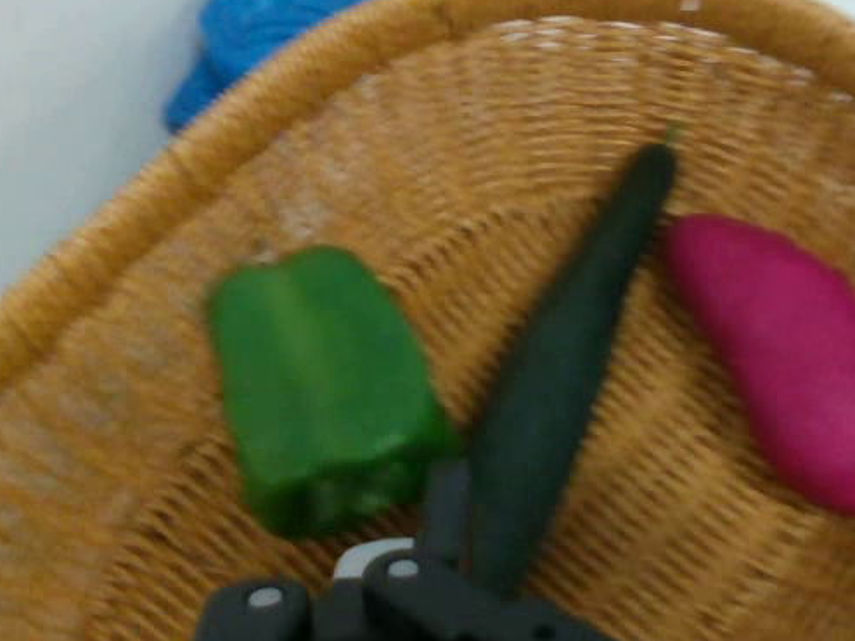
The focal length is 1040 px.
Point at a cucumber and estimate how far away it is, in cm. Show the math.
Location: (554, 383)
Opposite edges: (516, 336), (607, 371)
Span in the image = sqrt((607 - 516)**2 + (371 - 336)**2) = 97 px
True span ~ 3.0 cm
Distance = focal length * true span / span in the image = 1040 * 3.0 / 97 = 32.2 cm
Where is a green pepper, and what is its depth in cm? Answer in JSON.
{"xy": [319, 383], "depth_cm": 29.0}
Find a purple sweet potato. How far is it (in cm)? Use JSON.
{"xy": [788, 357], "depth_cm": 30.2}
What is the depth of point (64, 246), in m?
0.310
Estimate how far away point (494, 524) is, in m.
0.293
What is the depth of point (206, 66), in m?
0.548
